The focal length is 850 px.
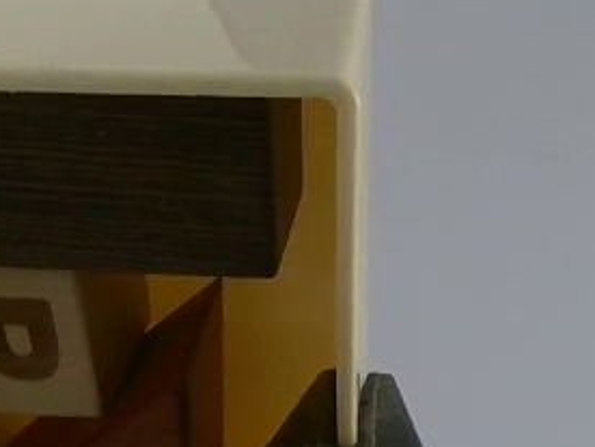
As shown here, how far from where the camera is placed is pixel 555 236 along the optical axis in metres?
0.587

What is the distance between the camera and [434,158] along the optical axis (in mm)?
558

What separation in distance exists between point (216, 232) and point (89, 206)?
0.016 metres

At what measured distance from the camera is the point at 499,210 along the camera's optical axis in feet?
1.894

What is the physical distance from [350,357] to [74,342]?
4.5 centimetres

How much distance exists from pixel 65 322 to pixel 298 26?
5.5 cm

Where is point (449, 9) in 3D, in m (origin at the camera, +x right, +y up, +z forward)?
(0.091, 0.127, 0.508)

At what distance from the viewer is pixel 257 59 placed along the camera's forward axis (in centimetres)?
9.8

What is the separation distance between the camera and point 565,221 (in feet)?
1.906

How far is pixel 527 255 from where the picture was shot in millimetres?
596

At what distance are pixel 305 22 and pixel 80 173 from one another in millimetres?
37

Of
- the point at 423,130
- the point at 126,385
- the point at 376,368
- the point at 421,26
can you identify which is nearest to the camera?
the point at 126,385

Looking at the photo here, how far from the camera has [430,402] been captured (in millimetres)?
668

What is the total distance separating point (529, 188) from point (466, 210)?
45 mm

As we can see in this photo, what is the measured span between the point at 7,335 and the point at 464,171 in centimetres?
46.2

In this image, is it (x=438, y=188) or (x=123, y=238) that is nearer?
(x=123, y=238)

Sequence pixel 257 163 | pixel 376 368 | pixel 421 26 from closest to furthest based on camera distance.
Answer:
pixel 257 163
pixel 421 26
pixel 376 368

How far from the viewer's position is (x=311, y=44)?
10.6 centimetres

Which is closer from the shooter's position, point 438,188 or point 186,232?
point 186,232

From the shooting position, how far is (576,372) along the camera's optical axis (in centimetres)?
65.1

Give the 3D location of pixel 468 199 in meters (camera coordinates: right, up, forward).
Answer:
(0.117, 0.016, 0.573)

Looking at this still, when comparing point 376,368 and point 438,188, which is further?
point 376,368

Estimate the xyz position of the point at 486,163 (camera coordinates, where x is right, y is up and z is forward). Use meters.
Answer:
(0.126, 0.040, 0.560)
